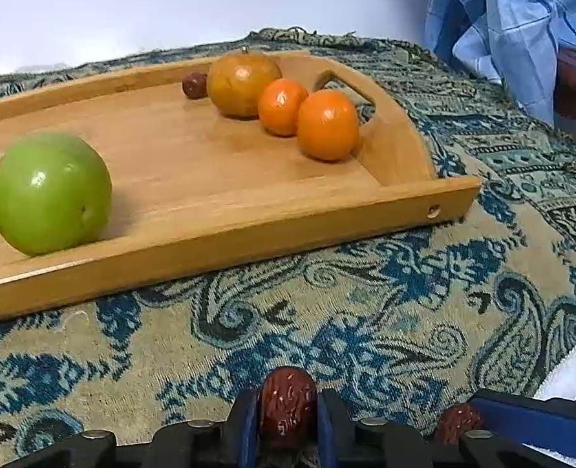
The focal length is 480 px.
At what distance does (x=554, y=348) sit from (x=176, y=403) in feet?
0.574

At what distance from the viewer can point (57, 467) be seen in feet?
0.258

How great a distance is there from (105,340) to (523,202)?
0.868 ft

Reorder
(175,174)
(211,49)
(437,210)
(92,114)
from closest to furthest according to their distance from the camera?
1. (437,210)
2. (175,174)
3. (92,114)
4. (211,49)

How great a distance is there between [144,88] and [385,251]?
27.0cm

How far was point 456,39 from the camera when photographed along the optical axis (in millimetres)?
751

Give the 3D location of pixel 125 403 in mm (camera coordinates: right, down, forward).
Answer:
(-63, 64, 171)

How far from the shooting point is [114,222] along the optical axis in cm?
24.3

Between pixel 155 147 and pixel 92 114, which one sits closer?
pixel 155 147

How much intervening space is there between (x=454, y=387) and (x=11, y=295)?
0.195 metres

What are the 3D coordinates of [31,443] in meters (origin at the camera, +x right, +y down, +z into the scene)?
(-0.100, 0.078, 0.154)

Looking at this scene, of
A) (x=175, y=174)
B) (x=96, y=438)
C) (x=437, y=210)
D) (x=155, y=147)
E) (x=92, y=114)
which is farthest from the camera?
(x=92, y=114)

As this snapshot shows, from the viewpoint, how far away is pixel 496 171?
325 mm

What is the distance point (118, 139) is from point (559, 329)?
0.297m

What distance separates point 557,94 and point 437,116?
0.352m

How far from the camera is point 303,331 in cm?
20.3

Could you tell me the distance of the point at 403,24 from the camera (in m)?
0.784

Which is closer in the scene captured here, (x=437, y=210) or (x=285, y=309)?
(x=285, y=309)

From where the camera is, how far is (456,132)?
0.371 metres

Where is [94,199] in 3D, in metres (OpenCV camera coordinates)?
(-0.085, -0.017, 0.201)

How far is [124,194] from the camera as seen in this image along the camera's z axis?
263 millimetres

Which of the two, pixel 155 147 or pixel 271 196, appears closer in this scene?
pixel 271 196

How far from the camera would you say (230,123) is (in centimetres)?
33.7
